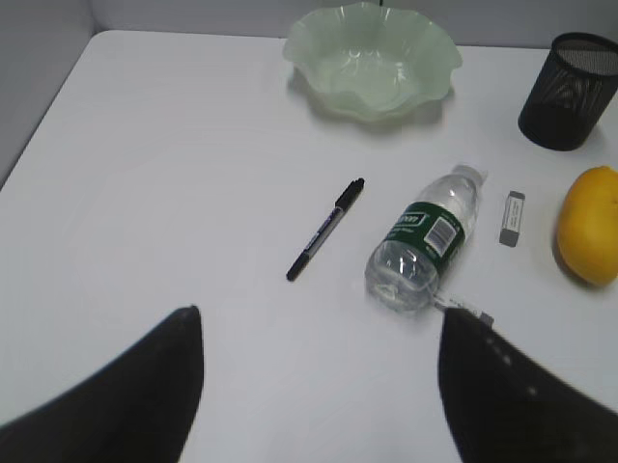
the pen located at (349, 197) L/R of the jaws - Right
remaining fingertip advance to the bottle located at (404, 270) - 237 mm
